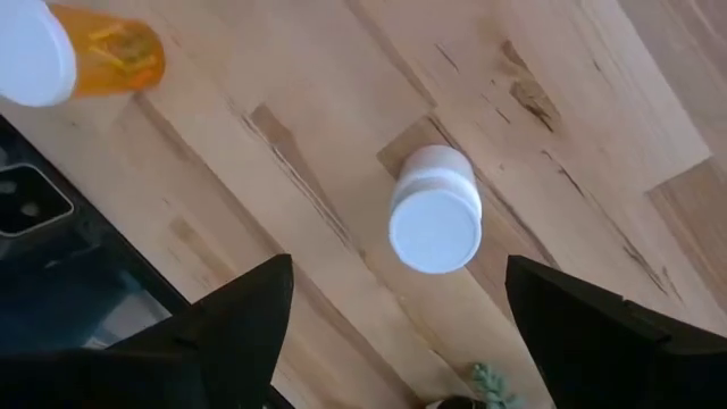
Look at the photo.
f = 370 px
<question>If this photo were flipped upside down, would the translucent orange pill bottle located at (x=76, y=52) appear above the white cap located at (x=435, y=223)?</question>
<answer>no</answer>
<question>Turning the picture a quarter turn counterclockwise, is the translucent orange pill bottle located at (x=76, y=52) then below or above the white cap located at (x=435, y=223)?</question>
<answer>below</answer>
<question>If the camera image were flipped horizontally, on which side of the white cap located at (x=435, y=223) would the translucent orange pill bottle located at (x=76, y=52) appear, right or left?</question>
<answer>right</answer>
